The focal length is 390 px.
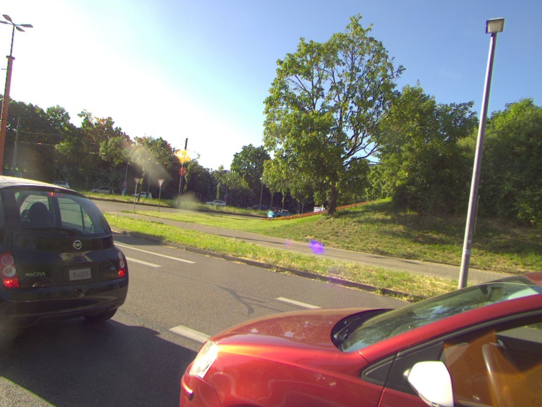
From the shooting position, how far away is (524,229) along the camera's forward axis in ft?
60.0

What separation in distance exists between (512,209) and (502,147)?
3.21 metres

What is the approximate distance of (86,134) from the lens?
70590 mm

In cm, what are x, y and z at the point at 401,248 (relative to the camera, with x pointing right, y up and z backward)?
(563, -189, -1763)

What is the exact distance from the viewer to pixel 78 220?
3880 millimetres

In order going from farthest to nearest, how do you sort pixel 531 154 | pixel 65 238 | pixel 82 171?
1. pixel 82 171
2. pixel 531 154
3. pixel 65 238

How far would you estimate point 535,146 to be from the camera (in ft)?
66.1

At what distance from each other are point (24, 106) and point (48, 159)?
360 inches

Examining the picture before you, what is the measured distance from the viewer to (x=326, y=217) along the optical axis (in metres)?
24.7

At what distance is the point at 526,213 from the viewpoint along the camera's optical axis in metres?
18.2

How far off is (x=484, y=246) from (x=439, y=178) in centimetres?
468

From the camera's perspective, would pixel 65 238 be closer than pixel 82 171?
Yes

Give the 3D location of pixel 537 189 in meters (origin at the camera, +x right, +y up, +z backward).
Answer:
(11.76, 0.58, -18.71)

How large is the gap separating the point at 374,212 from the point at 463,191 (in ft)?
15.7

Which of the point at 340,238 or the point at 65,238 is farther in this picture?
the point at 340,238

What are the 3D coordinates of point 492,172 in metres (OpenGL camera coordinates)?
(10.64, 1.45, -20.16)

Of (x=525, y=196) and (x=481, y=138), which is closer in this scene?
(x=481, y=138)

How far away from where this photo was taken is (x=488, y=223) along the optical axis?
19.2 m

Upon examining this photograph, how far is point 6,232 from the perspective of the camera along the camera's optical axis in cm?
324

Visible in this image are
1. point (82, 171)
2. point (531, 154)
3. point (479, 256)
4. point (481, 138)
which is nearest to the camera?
point (481, 138)

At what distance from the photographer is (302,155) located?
72.5 feet

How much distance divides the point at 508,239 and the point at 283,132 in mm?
12065

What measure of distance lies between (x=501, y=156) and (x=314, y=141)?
896 cm
